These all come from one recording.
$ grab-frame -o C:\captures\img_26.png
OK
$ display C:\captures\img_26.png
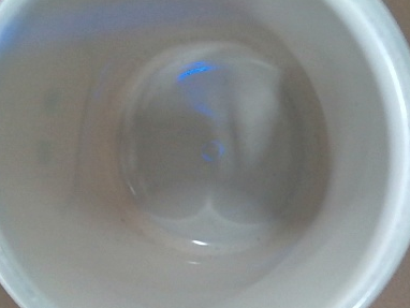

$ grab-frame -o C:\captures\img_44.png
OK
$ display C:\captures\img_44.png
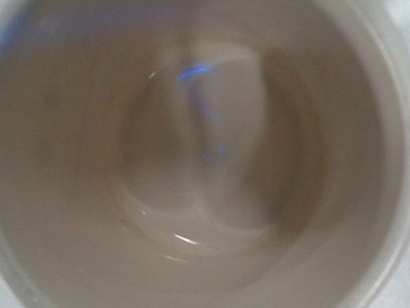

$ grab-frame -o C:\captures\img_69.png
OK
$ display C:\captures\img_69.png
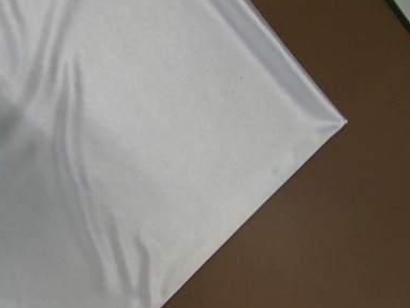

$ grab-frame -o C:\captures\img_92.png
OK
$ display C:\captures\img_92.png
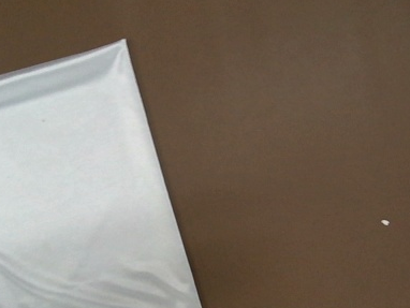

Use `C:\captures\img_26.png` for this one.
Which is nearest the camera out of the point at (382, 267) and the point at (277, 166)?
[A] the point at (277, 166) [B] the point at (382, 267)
[B] the point at (382, 267)

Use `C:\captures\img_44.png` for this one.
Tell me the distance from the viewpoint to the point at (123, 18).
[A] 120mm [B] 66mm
[A] 120mm

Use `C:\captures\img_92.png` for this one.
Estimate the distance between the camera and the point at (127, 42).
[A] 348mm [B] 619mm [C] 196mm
[B] 619mm

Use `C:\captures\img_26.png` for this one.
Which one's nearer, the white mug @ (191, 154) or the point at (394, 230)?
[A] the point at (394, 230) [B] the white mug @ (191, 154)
[A] the point at (394, 230)

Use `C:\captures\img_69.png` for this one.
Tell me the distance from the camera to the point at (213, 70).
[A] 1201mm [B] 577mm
[B] 577mm

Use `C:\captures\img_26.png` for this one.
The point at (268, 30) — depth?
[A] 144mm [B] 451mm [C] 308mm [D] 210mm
[A] 144mm

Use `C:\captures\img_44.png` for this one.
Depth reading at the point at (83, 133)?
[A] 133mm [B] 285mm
[A] 133mm

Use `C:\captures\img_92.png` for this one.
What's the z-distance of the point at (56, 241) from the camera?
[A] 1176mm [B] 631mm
[B] 631mm

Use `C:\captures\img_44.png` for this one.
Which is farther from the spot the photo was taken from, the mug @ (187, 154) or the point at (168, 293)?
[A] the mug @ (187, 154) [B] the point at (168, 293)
[A] the mug @ (187, 154)

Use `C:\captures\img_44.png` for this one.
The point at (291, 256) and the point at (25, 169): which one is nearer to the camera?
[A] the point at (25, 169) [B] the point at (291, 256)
[A] the point at (25, 169)

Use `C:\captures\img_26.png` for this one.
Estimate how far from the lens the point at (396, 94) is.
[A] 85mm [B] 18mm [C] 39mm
[A] 85mm

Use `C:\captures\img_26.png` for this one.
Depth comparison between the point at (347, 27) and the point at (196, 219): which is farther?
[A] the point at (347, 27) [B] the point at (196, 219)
[B] the point at (196, 219)

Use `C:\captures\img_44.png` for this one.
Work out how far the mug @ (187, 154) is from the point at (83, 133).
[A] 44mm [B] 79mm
[A] 44mm

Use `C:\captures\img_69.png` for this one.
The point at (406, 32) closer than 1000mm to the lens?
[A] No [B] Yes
[B] Yes

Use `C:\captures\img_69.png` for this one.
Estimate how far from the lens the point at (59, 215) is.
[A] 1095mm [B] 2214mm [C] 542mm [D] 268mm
[C] 542mm

